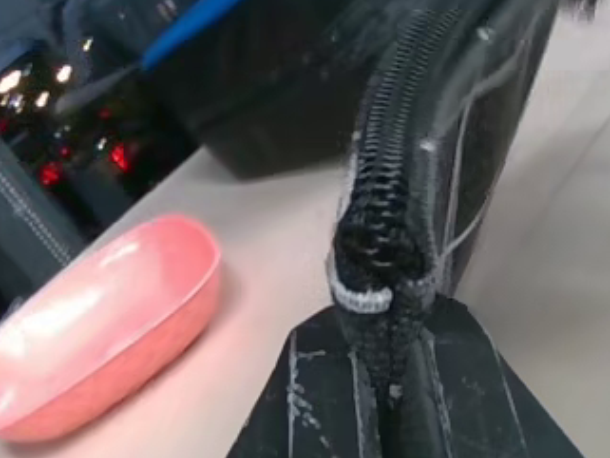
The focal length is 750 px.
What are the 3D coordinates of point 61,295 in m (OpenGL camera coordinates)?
(-0.140, -0.039, -0.430)

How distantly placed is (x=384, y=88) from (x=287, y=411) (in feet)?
0.142

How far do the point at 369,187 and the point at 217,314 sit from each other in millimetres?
309

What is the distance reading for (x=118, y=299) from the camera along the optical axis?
0.425 m

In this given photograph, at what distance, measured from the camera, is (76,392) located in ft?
1.056

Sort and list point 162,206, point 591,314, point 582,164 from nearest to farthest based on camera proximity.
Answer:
point 591,314
point 582,164
point 162,206

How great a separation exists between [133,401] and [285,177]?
0.197 meters

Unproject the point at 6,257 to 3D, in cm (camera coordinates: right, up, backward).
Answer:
(-31.4, -3.1, -79.1)

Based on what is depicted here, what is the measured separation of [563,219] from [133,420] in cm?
20.3

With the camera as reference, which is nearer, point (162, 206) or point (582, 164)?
point (582, 164)

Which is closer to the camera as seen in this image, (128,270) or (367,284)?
(367,284)

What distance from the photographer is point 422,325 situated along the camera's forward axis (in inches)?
3.10

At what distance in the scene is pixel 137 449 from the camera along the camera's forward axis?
31.3 cm

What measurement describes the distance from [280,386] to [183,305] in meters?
0.265

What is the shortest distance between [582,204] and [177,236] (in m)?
0.227

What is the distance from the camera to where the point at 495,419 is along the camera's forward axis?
0.219 feet

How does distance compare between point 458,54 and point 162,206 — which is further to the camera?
point 162,206

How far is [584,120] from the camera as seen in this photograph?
341mm

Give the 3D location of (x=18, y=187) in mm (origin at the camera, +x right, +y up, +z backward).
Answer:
(-292, 42, -770)

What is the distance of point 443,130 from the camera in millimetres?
92

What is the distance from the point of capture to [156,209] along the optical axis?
1.914 ft

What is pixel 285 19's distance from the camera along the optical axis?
40.1 centimetres

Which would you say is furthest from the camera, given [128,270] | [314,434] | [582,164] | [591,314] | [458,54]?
[128,270]
